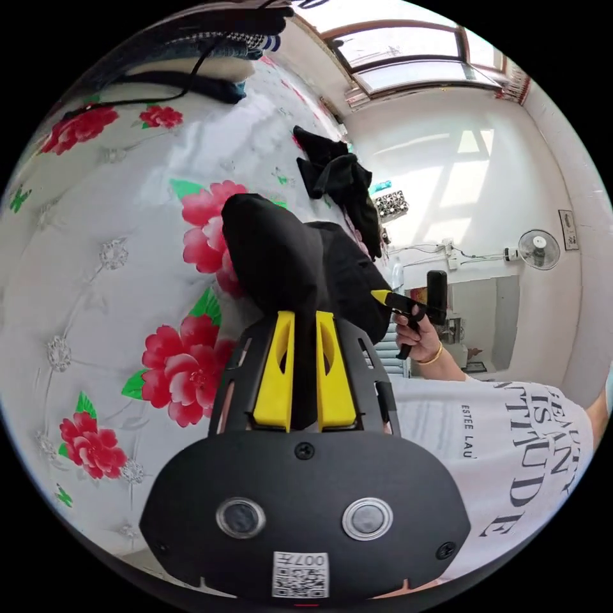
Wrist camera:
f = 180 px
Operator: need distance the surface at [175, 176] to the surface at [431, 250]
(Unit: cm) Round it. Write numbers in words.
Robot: Two hundred fifty-eight centimetres
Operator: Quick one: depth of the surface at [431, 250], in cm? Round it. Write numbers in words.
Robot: One hundred ninety-four centimetres
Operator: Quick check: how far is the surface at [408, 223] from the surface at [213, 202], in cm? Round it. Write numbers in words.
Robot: Two hundred forty-five centimetres
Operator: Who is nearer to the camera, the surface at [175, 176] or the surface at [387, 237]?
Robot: The surface at [175, 176]
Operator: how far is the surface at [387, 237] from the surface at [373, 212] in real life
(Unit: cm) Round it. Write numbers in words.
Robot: One hundred forty-eight centimetres
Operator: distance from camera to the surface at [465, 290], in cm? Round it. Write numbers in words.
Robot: One hundred seventy-nine centimetres
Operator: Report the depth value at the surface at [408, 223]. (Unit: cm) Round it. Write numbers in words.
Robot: One hundred ninety-seven centimetres
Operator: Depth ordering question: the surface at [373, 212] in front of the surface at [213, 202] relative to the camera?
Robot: Nope
